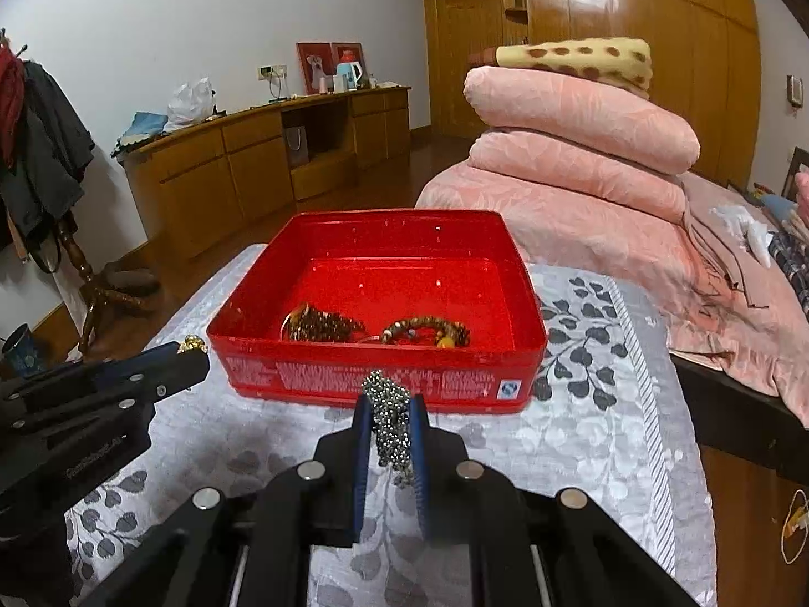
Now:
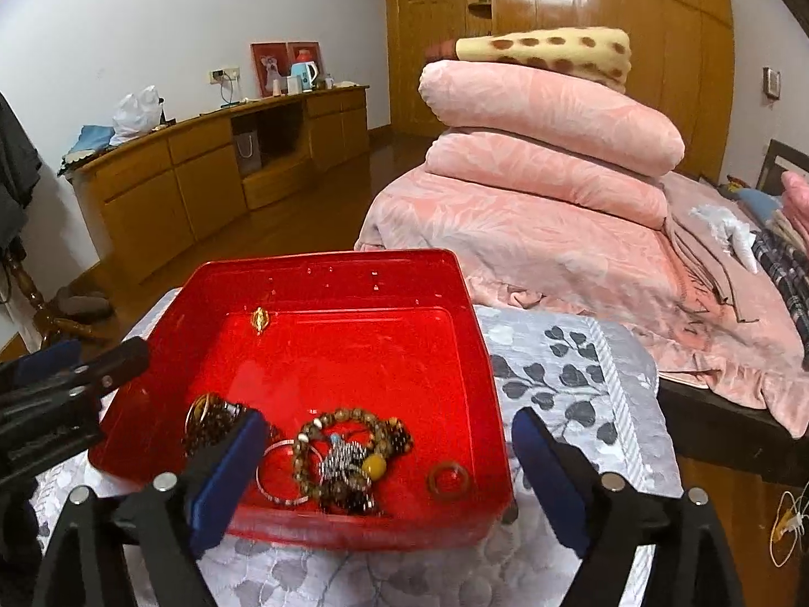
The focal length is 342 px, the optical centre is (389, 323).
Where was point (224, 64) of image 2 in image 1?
[271, 61]
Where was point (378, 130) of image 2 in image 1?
[419, 130]
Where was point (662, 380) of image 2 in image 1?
[678, 357]
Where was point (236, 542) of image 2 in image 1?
[326, 411]
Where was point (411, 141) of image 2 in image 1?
[449, 142]
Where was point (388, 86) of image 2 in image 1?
[428, 88]
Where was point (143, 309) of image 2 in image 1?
[192, 286]
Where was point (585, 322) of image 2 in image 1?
[602, 278]
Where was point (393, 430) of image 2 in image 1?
[458, 328]
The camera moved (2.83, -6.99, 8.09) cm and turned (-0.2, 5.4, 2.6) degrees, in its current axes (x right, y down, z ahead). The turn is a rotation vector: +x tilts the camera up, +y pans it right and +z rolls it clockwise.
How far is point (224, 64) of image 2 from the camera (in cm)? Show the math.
In image 1: (271, 61)
Lens distortion: too large to triangulate
Estimated depth ≈ 151.7 cm
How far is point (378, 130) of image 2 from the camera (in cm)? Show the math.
In image 1: (419, 130)
Lens distortion: too large to triangulate
Estimated depth ≈ 333.3 cm
